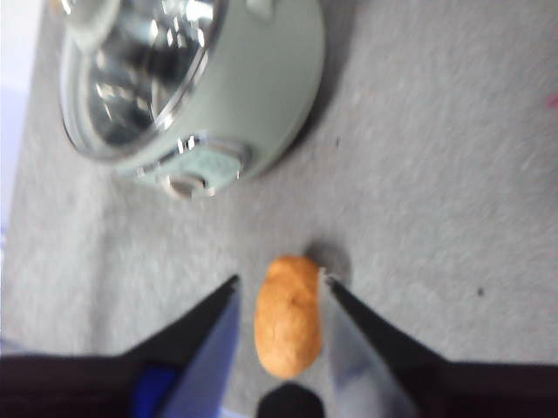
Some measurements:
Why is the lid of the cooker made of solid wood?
The lid isn't solid wood; it has a see-through, glassy panel.
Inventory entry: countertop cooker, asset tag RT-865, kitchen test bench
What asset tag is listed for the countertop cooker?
The listed asset tag is RT-865.
how far in front of the tool tip is the point @ 288,327, along the approach
Report lengths in centimeters. Digits only.
13.7
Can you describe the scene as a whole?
A wrist or gripper camera looks down at a grey speckled surface. A pale green pot-like appliance with a see-through lid sits at the upper left, and a lumpy orange object lies near the gripper's fingers at the bottom.
Determine the vertical component, in the gripper camera image, of the point @ 288,327's offset from the gripper's pointing line. Report lengths in centimeters.
down: 11.8
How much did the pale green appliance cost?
The photo gives no way to tell what it cost.
